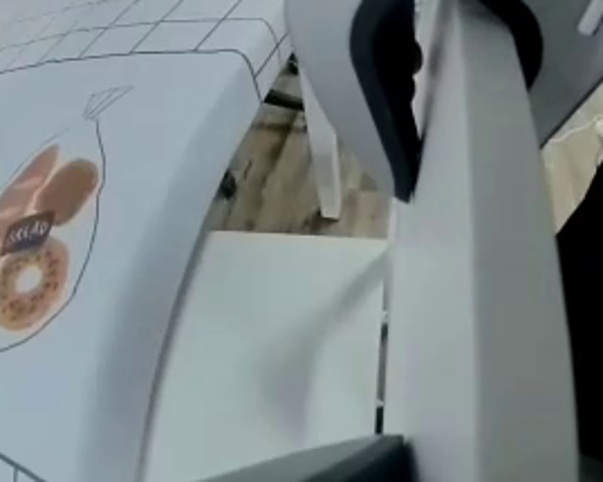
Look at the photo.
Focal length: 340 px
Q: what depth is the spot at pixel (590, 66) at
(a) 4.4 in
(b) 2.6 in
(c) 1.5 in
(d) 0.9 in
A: b
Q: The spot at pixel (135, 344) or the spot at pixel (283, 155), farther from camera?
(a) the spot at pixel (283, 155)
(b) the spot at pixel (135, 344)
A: a
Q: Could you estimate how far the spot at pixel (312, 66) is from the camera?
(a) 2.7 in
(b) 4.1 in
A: b
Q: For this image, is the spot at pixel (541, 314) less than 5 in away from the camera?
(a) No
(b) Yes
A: b
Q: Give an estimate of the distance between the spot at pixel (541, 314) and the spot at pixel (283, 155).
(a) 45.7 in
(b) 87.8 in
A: a
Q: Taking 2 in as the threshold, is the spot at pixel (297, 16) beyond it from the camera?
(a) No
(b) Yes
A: b
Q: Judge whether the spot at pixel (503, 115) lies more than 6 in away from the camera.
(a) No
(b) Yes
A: a
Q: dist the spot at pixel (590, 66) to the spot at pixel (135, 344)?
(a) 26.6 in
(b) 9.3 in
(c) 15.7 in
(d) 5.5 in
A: b
